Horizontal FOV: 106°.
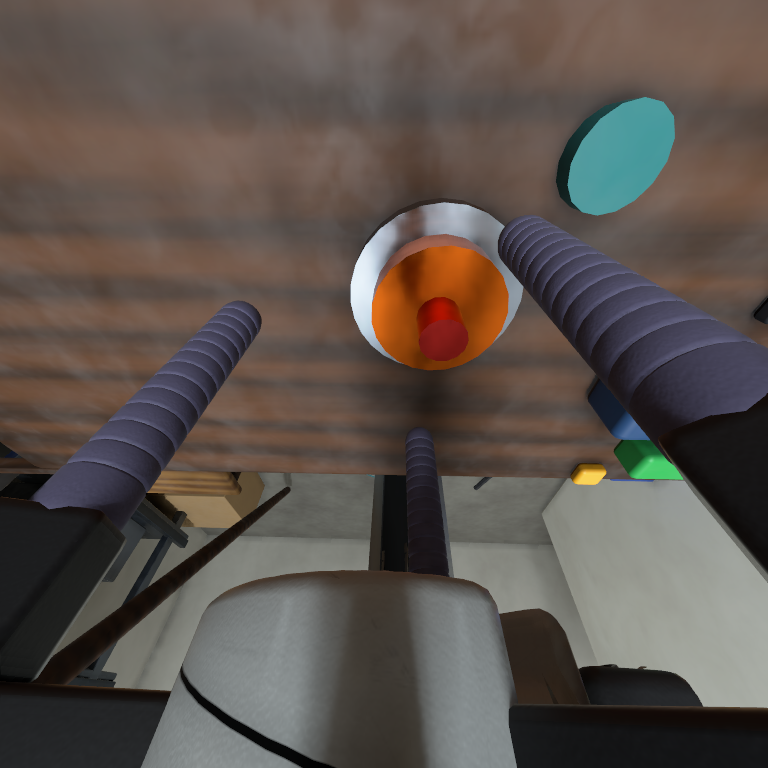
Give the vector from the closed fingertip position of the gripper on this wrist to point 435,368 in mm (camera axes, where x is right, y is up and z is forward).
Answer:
(32, -9, 56)

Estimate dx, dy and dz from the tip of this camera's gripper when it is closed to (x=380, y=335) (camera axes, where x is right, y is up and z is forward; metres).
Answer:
(-0.005, 0.011, 0.041)

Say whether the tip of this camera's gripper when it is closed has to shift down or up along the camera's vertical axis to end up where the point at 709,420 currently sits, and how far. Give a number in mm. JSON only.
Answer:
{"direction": "down", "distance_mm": 24}

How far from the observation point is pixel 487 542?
2.408 meters

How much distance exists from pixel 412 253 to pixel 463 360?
0.077 meters

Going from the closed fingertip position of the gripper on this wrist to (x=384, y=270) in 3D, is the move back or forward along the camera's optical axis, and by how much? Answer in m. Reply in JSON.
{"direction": "forward", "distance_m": 0.026}

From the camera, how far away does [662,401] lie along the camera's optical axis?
0.039 m

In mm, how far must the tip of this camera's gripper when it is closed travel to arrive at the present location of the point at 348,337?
92

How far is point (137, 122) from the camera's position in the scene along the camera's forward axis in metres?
0.145

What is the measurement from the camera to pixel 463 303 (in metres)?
0.164

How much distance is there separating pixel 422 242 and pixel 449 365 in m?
0.078

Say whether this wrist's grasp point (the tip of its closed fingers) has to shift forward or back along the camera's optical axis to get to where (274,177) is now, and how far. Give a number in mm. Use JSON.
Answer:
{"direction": "forward", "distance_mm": 19}

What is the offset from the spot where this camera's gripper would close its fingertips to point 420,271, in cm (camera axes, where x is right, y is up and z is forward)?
(1.7, 4.0, 1.4)

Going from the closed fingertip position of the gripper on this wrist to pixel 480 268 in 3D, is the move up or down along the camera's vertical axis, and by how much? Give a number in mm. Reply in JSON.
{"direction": "up", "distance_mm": 41}

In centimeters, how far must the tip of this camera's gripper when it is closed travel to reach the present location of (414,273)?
4.4

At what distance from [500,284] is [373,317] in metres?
0.073

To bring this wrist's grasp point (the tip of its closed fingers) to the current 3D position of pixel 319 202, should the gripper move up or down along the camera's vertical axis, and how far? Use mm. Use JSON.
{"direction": "up", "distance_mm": 85}

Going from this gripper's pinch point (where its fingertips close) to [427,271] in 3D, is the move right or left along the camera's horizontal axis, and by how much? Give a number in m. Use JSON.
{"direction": "right", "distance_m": 0.020}

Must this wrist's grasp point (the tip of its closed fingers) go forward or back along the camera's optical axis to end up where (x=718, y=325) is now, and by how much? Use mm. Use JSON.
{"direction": "back", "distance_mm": 100}

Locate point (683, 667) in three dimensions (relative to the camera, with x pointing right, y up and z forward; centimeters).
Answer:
(105.4, -99.8, 101.3)
